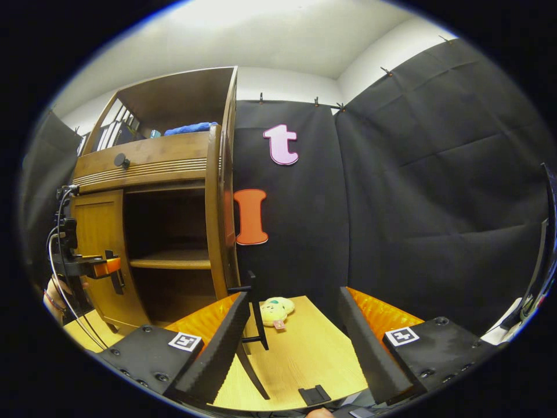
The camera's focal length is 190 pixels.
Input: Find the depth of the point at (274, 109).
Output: 1150 mm
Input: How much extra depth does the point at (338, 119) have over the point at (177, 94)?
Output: 557 mm
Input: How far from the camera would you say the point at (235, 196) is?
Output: 1008 mm
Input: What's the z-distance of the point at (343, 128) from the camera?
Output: 1146 mm
